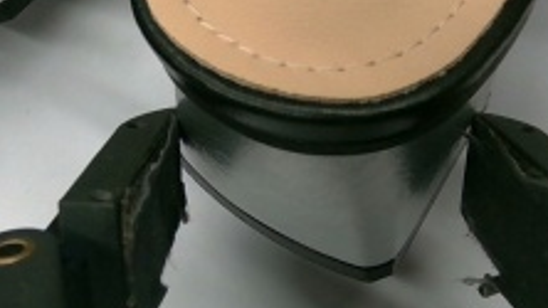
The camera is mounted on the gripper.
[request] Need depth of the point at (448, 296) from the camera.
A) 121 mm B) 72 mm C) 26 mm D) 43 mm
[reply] A) 121 mm
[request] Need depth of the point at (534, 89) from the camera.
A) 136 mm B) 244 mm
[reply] A) 136 mm
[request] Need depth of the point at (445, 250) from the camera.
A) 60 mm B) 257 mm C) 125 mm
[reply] C) 125 mm
